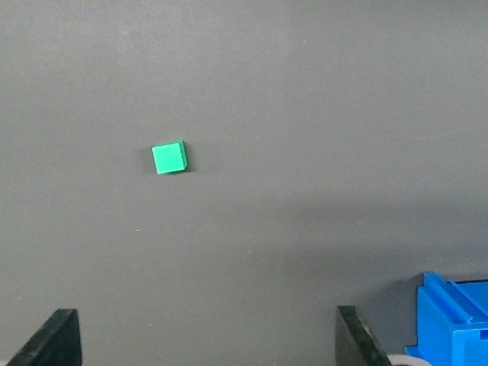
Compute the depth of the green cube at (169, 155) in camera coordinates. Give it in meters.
0.560

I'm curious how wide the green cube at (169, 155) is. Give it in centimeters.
4.0

